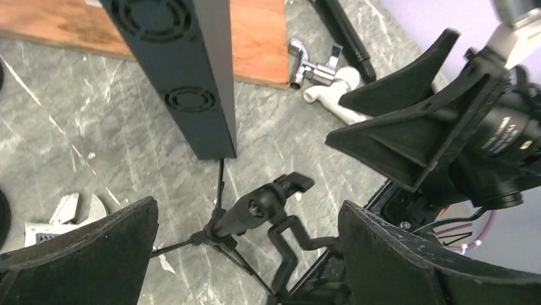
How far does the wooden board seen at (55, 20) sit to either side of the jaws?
Left by 23.1 centimeters.
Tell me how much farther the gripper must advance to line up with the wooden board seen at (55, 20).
Around 26.6 centimeters.
